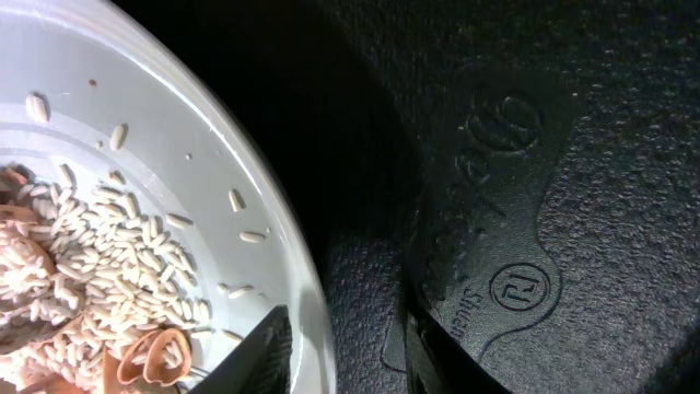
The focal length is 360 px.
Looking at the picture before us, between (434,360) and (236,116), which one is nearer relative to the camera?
(434,360)

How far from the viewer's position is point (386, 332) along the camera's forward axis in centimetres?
9.9

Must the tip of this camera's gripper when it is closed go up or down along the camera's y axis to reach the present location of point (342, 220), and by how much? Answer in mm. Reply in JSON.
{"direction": "up", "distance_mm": 28}

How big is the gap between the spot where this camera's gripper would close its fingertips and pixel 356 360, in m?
0.02

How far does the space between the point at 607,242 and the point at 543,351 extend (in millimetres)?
33

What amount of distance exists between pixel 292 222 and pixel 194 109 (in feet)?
0.12

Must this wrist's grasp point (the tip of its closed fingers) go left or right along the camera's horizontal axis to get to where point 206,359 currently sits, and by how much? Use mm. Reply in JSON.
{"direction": "left", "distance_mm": 43}

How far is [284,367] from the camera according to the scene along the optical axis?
0.09 metres

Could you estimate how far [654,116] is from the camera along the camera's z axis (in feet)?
0.23

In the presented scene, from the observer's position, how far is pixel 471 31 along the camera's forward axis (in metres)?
0.07

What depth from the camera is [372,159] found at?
85 mm

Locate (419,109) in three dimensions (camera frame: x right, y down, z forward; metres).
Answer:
(0.015, -0.020, 0.080)

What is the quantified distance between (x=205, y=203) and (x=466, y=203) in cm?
6.5

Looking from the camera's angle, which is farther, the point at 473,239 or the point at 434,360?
the point at 473,239

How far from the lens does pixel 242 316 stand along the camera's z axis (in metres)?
0.10

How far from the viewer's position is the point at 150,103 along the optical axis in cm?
8.6

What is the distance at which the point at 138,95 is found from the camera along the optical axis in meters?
0.09

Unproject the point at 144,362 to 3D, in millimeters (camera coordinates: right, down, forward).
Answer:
(-61, 49, 104)

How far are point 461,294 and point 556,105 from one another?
5.0 cm

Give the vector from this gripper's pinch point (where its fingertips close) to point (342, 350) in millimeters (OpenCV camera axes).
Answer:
(-1, 11, 9)

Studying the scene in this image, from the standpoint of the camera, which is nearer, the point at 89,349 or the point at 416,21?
the point at 416,21

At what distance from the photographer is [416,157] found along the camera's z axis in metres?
0.08

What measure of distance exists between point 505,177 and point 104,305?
11.5 centimetres

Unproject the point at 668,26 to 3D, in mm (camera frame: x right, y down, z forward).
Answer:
(60, -33, 67)

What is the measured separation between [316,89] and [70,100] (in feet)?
0.21
